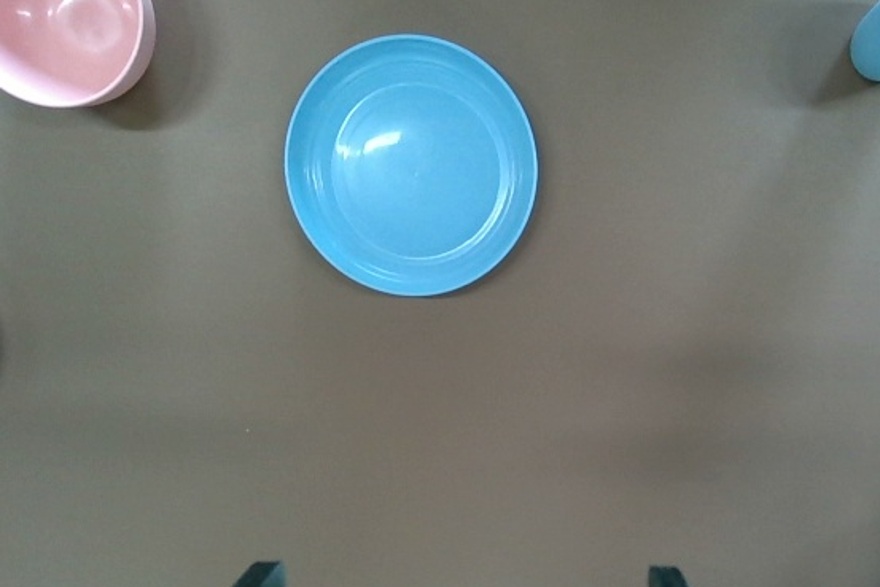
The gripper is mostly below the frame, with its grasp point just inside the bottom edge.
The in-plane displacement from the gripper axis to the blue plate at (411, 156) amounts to 6.9 centimeters to the left and 18.3 centimeters up.
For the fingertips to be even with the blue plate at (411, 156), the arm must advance 36.2 centimeters.
